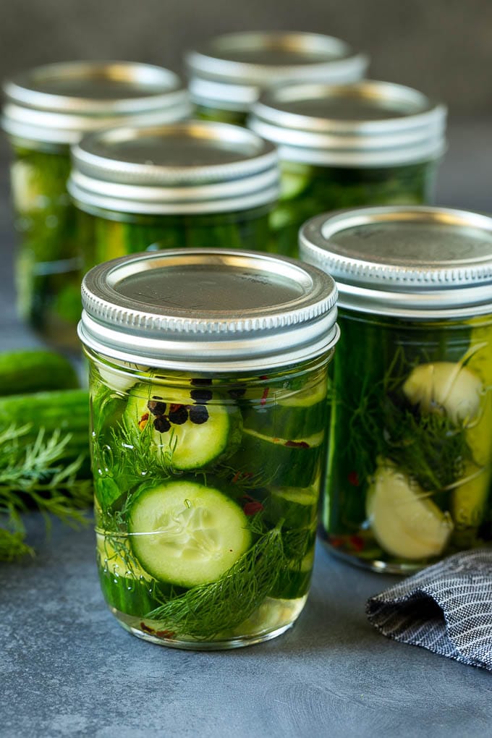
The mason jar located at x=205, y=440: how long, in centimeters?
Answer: Around 14.0 centimeters.
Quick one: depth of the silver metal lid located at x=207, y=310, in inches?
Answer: Around 23.4 inches.
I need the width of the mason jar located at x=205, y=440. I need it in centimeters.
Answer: Around 8.1 centimeters.
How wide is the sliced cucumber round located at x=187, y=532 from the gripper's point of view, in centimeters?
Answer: Around 4.3 centimeters.
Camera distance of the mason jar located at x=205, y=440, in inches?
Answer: Around 23.2 inches.
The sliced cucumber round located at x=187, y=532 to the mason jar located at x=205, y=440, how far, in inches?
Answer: Around 1.4 inches.
